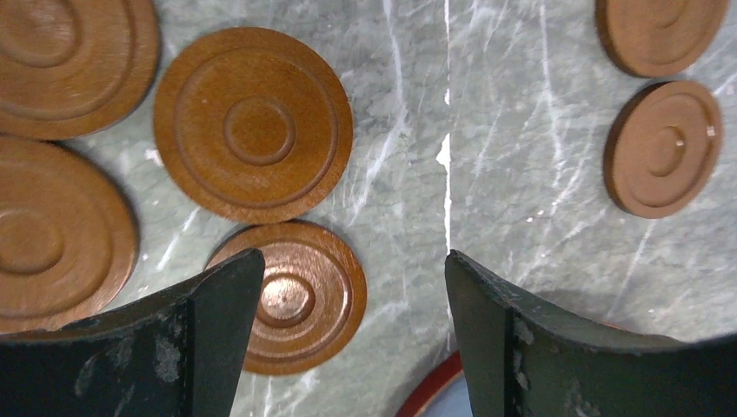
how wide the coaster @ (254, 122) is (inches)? 4.3 inches
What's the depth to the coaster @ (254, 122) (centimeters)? 21.4 centimeters
